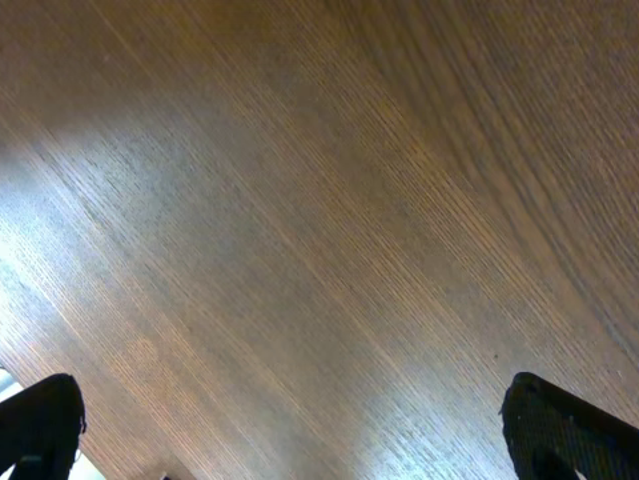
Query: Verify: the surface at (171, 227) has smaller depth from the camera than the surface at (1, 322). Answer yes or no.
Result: Yes
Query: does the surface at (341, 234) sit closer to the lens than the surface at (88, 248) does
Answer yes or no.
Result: Yes
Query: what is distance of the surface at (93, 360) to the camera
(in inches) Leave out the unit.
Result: 12.6
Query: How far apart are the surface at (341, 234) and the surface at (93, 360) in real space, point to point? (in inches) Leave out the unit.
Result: 8.7
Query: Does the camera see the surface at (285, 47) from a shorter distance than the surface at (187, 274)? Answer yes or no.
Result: Yes
